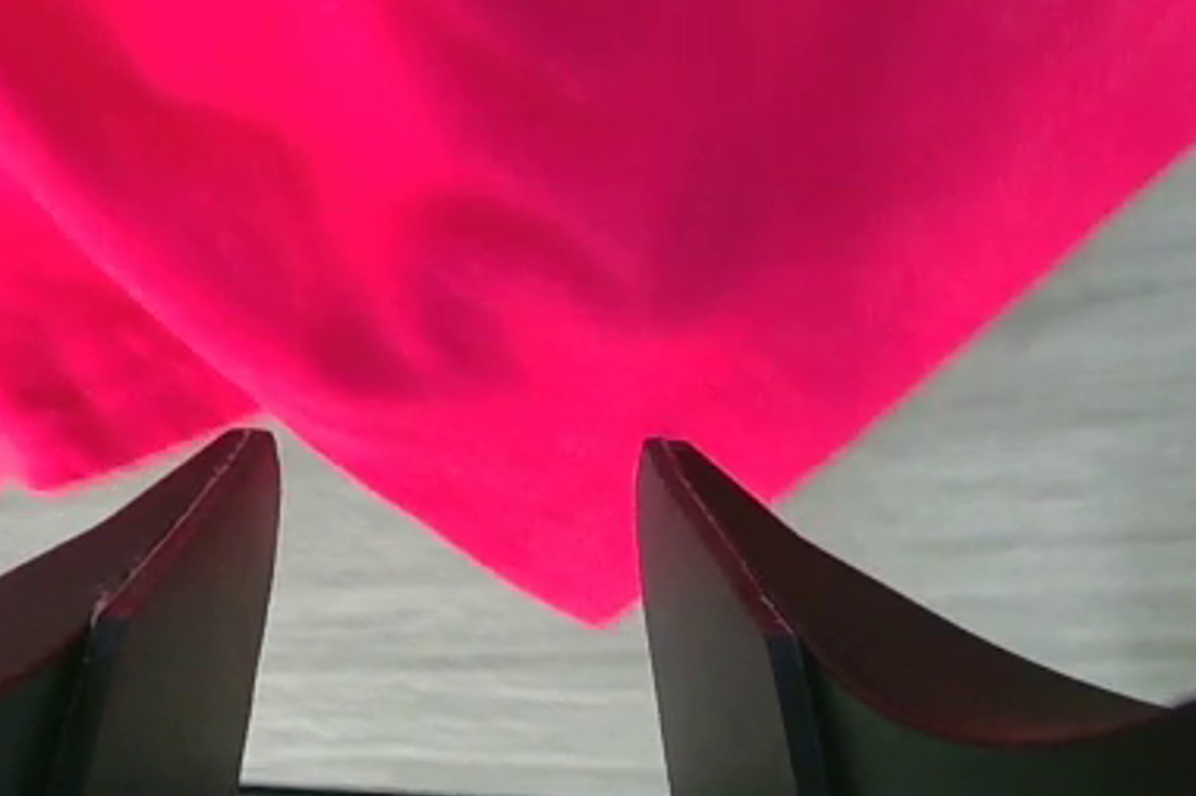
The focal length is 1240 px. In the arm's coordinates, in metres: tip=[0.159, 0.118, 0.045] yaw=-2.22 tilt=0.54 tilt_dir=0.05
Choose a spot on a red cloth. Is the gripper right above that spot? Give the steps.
Red cloth: at (492, 17)
Where the gripper would land: (510, 380)
Error right in the picture ≈ -0.002 m
Error up in the picture ≈ 0.050 m
Picture right, in the arm's axes = (cos(yaw), sin(yaw)) = (cos(-2.22), sin(-2.22)) = (-0.605, -0.797)
Picture up, in the arm's axes = (-sin(yaw), cos(yaw)) = (0.797, -0.605)
Move = error right × picture right + error up × picture up = -0.002 × (-0.605, -0.797) + 0.050 × (0.797, -0.605) = (0.041, -0.029) m
Target = tip + move = (0.159, 0.118) + (0.041, -0.029) = (0.200, 0.089) m
Length of the move = √(0.041² + (-0.029)²) = 0.050 m
Lined up (within 0.02 m)? 0.050 ≥ 0.02, so no
